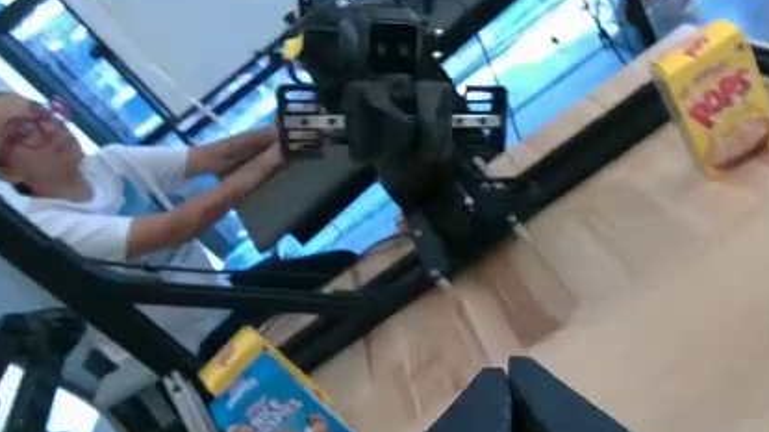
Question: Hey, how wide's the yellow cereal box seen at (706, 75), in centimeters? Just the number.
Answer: 8.2

